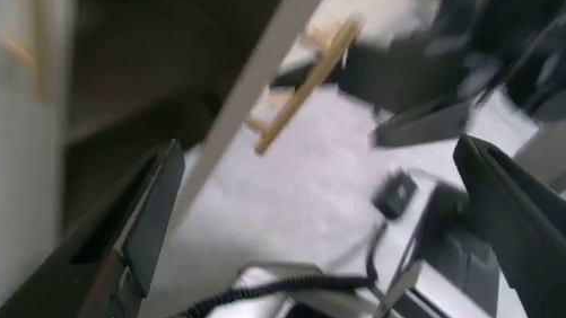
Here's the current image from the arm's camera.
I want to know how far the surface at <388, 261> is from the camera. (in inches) Along the camera's viewing axis, the surface at <388, 261> is 42.8 in out.
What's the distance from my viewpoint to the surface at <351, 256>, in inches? Relative to the camera, the surface at <351, 256> sits at a depth of 40.3 in.
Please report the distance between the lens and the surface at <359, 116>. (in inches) From where the picture was taken, the surface at <359, 116> is about 56.0 in away.
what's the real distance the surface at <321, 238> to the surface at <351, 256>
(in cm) The direct distance between the surface at <321, 238> and the surface at <351, 256> works out to 10.5 cm.
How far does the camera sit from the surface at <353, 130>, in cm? In this image, the depth of the surface at <353, 130> is roughly 135.5 cm.
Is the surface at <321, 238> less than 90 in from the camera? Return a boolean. true
